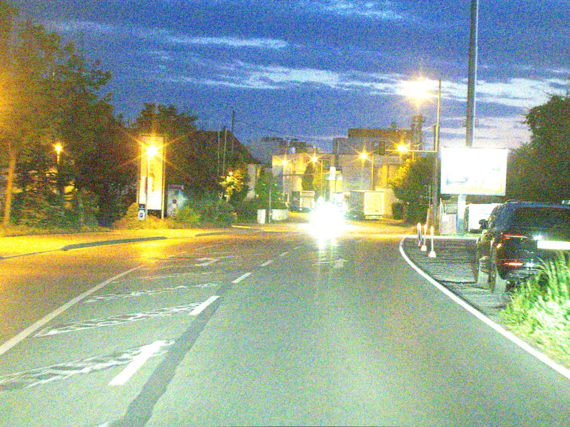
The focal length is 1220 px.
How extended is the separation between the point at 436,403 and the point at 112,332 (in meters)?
5.40

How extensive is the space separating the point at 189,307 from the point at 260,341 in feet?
13.5

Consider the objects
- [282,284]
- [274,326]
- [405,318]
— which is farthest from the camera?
[282,284]

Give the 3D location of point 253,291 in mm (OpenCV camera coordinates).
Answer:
(-517, 1279, 20041)

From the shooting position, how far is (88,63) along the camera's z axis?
47.9 meters

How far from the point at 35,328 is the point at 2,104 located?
27599mm

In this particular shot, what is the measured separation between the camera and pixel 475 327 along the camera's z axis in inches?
585

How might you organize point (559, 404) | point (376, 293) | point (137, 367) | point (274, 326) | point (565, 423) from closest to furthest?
point (565, 423), point (559, 404), point (137, 367), point (274, 326), point (376, 293)

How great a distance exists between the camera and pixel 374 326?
14.7m

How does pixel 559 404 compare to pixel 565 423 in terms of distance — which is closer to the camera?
pixel 565 423

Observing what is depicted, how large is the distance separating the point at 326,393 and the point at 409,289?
38.8 feet

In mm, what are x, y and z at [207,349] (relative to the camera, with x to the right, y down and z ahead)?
(-783, 1362, 12304)

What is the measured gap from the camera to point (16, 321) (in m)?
14.7

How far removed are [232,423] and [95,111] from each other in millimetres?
40369

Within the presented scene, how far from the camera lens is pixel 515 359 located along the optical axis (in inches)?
470

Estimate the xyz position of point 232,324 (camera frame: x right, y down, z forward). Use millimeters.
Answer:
(-634, 1326, 14700)

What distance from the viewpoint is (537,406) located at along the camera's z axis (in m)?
9.08

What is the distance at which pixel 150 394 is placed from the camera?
9276mm

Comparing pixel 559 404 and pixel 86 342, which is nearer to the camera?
pixel 559 404

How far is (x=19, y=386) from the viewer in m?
9.57

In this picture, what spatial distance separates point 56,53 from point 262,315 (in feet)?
90.4

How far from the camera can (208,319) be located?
15366 mm

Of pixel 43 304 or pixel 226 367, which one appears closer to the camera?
pixel 226 367
